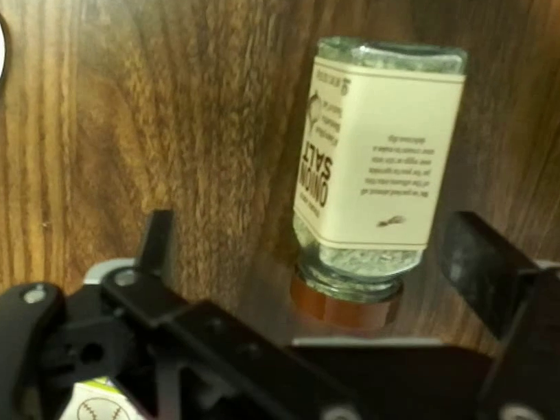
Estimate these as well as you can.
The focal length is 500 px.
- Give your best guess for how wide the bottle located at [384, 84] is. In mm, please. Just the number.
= 51
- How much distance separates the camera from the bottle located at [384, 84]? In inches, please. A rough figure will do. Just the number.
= 6
